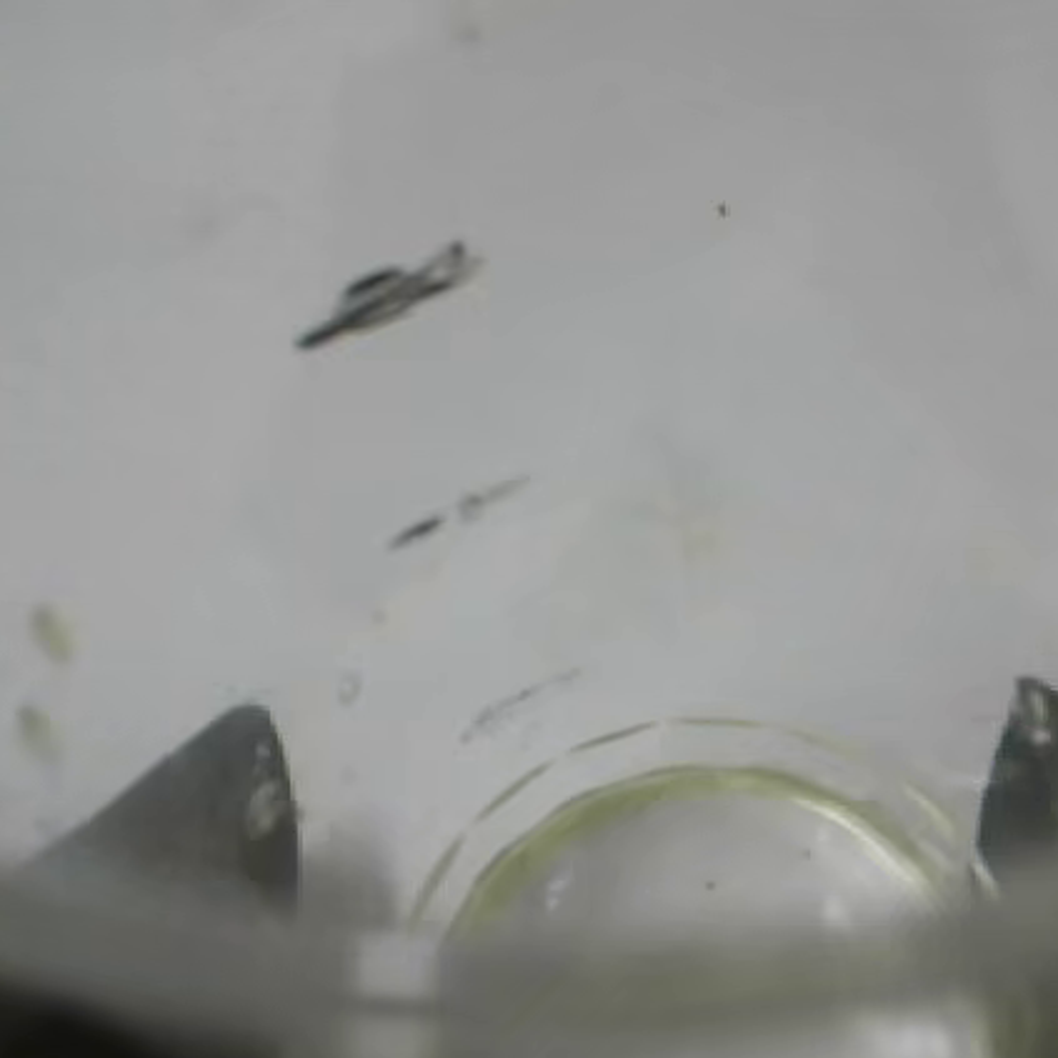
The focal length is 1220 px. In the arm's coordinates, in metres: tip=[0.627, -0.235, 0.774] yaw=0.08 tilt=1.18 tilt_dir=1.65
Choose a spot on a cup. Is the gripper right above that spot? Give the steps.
Cup: pixel (704, 851)
Spot straight below the gripper: (643, 847)
Gap right in the image ~ 0.006 m
Gap up in the image ~ 0.001 m
Image right, in the arm's axes = (cos(yaw), sin(yaw)) = (cos(0.08), sin(0.08)) = (0.997, 0.080)
Image up, in the arm's axes = (-sin(yaw), cos(yaw)) = (-0.080, 0.997)
Move = gap right * image right + gap up * image up = 0.006 * (0.997, 0.080) + 0.001 * (-0.080, 0.997) = (0.006, 0.001) m
Target = tip + move = (0.627, -0.235) + (0.006, 0.001) = (0.633, -0.234) m
Length of the move = sqrt(0.006**2 + 0.001**2) = 0.006 m
Lined up (within 0.02 m)? 0.006 < 0.02, so yes
